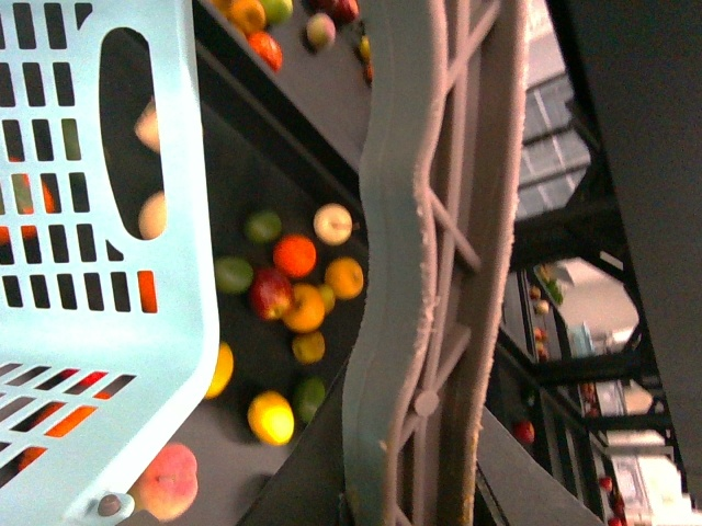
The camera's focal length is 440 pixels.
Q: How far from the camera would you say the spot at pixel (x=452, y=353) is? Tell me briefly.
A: Close to 6.6 centimeters.
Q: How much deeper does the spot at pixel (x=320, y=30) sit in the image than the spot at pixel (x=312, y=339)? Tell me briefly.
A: By about 33.5 centimeters.
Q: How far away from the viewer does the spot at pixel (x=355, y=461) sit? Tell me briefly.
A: About 6.3 centimeters.
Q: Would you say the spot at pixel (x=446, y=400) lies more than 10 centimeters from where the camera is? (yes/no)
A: No.
